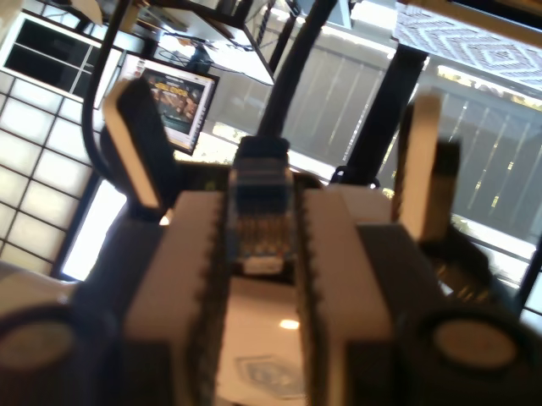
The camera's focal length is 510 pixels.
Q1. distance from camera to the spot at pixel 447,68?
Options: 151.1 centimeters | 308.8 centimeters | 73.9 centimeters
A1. 308.8 centimeters

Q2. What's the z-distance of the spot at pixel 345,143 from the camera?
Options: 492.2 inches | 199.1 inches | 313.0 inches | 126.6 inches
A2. 126.6 inches

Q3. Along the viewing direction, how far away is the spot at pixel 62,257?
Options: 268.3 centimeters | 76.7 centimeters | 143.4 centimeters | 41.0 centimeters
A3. 268.3 centimeters

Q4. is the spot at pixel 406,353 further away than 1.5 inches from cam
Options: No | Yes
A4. Yes

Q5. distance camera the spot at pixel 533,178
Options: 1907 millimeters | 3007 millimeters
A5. 3007 millimeters

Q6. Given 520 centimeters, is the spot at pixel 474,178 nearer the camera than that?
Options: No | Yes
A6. Yes

